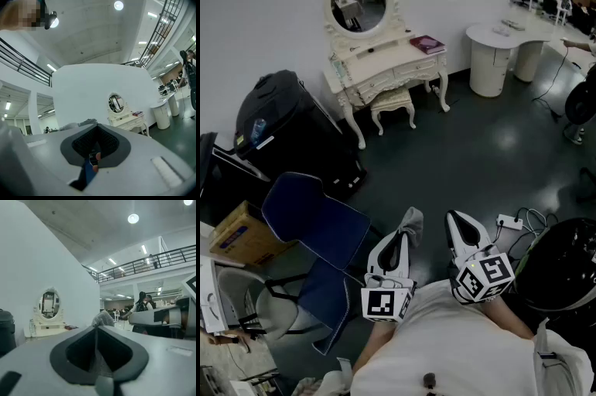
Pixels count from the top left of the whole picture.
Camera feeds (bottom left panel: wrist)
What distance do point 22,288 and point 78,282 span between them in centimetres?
135.1

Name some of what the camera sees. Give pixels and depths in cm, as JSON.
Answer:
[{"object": "cloth", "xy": [102, 319], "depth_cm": 11.8}]

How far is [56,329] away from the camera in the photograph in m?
1.416

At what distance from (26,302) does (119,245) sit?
17.250ft

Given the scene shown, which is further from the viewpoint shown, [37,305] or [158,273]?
[158,273]

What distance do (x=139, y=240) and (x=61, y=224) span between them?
4508 millimetres

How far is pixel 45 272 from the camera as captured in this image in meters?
1.397

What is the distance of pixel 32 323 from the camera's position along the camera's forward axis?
104.7 cm

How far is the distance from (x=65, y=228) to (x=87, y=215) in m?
1.488

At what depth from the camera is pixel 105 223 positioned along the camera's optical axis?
3.008m

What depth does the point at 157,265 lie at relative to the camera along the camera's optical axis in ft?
10.361

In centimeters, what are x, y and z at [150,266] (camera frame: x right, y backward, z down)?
(268.5, -346.6, -157.3)

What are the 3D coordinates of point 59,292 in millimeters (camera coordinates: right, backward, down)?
(-862, -1668, -118)

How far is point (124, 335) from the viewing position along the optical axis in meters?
0.081

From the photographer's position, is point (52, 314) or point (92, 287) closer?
point (52, 314)

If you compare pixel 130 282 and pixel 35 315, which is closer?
pixel 35 315

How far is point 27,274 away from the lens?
1117 mm

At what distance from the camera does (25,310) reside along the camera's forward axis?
1.096 meters
